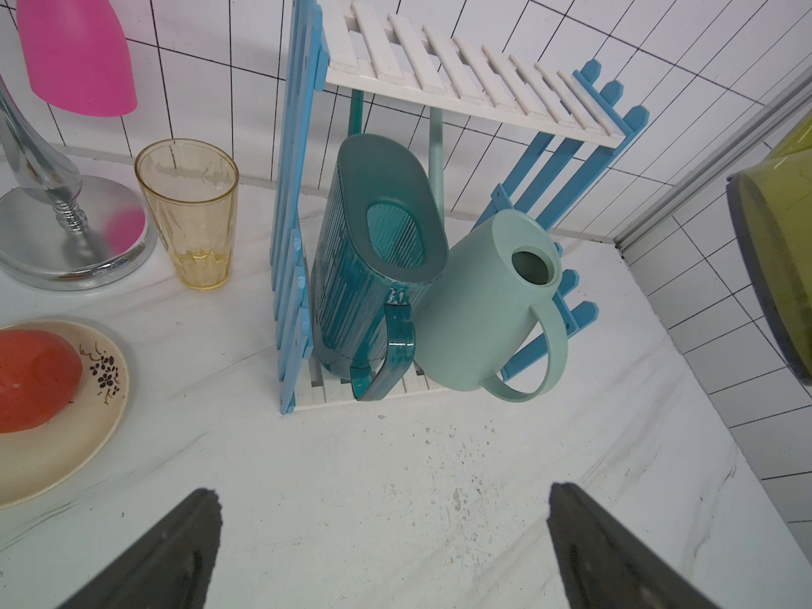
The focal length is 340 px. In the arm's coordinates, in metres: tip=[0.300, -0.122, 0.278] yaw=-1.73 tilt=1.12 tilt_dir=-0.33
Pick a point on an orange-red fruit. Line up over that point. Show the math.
Orange-red fruit: at (8, 377)
Going straight down, the gripper lands at: (269, 545)
Offset right in the image ≈ -0.208 m
Offset up in the image ≈ 0.091 m
Image right, in the arm's axes = (cos(yaw), sin(yaw)) = (cos(-1.73), sin(-1.73)) = (-0.159, -0.987)
Image up, in the arm's axes = (-sin(yaw), cos(yaw)) = (0.987, -0.159)
Move = offset right * image right + offset up * image up = -0.208 * (-0.159, -0.987) + 0.091 * (0.987, -0.159) = (0.123, 0.191) m
New position = tip + move = (0.300, -0.122) + (0.123, 0.191) = (0.423, 0.069) m
Distance to move = sqrt(0.123^2 + 0.191^2) = 0.227 m
Lined up to begin with (within 0.02 m)? 0.227 >= 0.02, so no
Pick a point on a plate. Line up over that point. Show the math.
Plate: at (29, 460)
Going straight down, the gripper lands at: (269, 545)
Offset right in the image ≈ -0.199 m
Offset up in the image ≈ 0.051 m
Image right, in the arm's axes = (cos(yaw), sin(yaw)) = (cos(-1.73), sin(-1.73)) = (-0.159, -0.987)
Image up, in the arm's axes = (-sin(yaw), cos(yaw)) = (0.987, -0.159)
Move = offset right * image right + offset up * image up = -0.199 * (-0.159, -0.987) + 0.051 * (0.987, -0.159) = (0.082, 0.188) m
New position = tip + move = (0.300, -0.122) + (0.082, 0.188) = (0.382, 0.066) m
Distance to move = sqrt(0.082^2 + 0.188^2) = 0.205 m
Lined up to begin with (within 0.02 m)? 0.205 >= 0.02, so no
